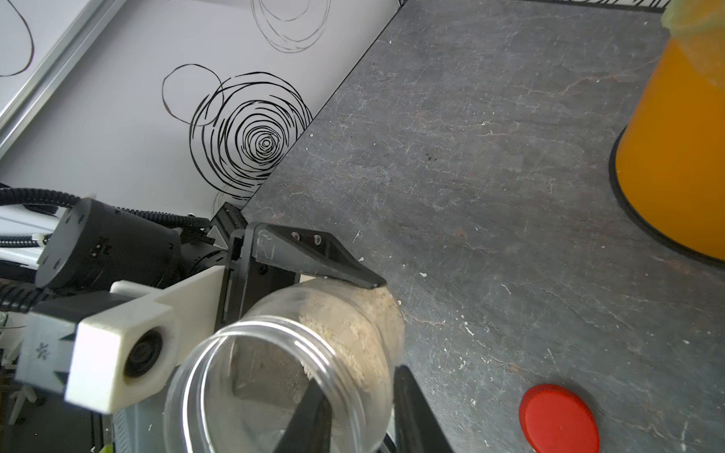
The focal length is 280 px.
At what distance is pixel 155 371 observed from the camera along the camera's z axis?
121mm

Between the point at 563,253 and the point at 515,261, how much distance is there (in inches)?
2.22

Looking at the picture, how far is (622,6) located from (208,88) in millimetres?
791

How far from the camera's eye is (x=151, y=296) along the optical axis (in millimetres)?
132

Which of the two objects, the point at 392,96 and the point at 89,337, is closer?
the point at 89,337

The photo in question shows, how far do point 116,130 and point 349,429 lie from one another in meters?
0.71

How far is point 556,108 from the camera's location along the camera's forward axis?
43.8 centimetres

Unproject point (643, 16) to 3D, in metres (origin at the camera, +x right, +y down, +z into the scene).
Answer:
(0.438, -0.305, 0.426)

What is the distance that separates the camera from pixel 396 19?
2.325ft

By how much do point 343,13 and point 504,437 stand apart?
0.85 m

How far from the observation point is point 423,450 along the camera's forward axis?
6.2 centimetres

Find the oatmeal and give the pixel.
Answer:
[360, 331]

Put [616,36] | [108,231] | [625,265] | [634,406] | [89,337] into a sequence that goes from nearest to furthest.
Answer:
[89,337] < [108,231] < [634,406] < [625,265] < [616,36]

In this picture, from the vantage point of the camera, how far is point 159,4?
49.6cm

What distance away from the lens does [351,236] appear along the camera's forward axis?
53.2cm

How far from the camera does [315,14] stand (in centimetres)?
66.5

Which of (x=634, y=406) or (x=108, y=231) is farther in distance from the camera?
(x=634, y=406)

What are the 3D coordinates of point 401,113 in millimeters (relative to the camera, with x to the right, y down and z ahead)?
(83, -223, 583)
